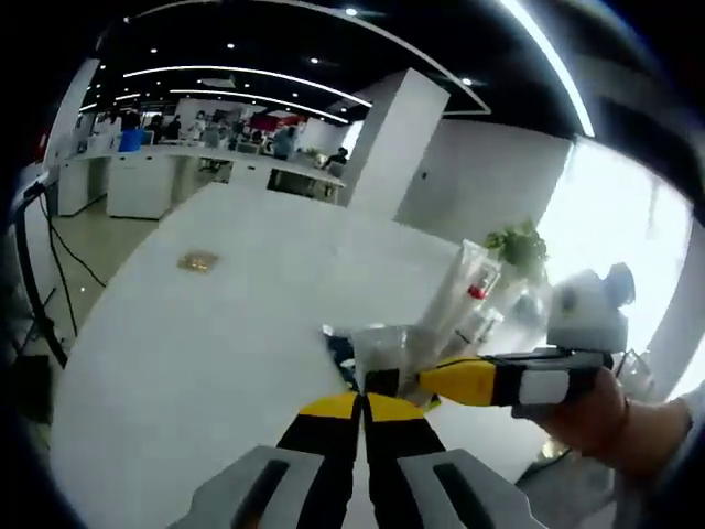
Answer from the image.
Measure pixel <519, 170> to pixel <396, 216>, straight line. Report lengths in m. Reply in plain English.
~2.06 meters
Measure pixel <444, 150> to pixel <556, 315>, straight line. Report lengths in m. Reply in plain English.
~3.47 meters
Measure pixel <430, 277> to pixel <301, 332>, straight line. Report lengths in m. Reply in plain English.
~0.48 meters
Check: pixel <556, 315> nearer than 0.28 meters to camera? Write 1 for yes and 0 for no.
1
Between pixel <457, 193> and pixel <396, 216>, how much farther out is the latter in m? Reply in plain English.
My estimate is 0.94 meters.
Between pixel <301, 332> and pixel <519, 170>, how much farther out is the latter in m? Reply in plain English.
Approximately 1.62 meters.
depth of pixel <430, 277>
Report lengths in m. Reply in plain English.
Roughly 0.68 meters.
